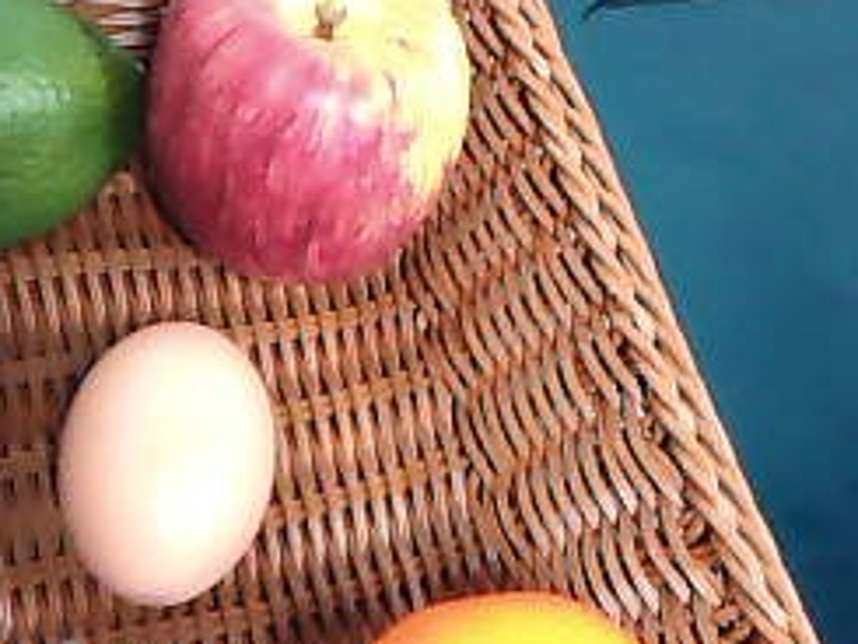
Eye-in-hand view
(1) I'm about to grab the egg at 166,428. How wide is it? Answer in millimeters.
Solution: 43 mm
(2) Which is closest to the camera between the egg at 166,428 and the basket at 495,404?
Solution: the egg
(3) Let me know the depth of the red apple at 306,71. Answer in millimeters.
Solution: 325 mm
